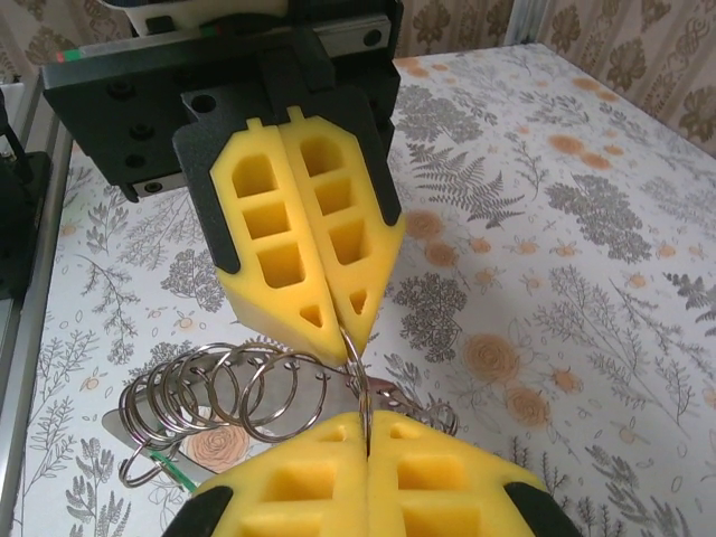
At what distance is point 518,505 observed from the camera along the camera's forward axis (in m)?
0.058

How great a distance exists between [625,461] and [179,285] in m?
0.344

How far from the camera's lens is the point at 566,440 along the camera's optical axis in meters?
0.281

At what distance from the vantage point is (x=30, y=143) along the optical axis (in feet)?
1.595

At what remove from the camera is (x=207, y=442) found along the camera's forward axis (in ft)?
0.895

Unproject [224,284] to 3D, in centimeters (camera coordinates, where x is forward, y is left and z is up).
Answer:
(10.6, 3.3, -0.4)

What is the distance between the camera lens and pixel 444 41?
2.508 feet

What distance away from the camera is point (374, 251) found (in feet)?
0.377

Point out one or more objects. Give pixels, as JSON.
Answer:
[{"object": "keyring", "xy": [224, 393]}]

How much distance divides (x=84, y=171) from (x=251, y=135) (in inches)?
17.20

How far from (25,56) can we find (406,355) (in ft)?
2.124

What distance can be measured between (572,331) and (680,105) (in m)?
0.434

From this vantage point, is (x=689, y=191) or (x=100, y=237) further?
(x=689, y=191)

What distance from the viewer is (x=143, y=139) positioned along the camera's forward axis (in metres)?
0.127

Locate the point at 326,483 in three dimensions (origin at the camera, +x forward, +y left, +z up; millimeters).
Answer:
(72, 6, -36)

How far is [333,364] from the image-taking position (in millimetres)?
118

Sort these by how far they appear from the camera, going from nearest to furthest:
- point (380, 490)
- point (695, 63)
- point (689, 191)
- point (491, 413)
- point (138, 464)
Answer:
point (380, 490) → point (138, 464) → point (491, 413) → point (689, 191) → point (695, 63)

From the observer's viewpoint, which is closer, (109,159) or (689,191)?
(109,159)
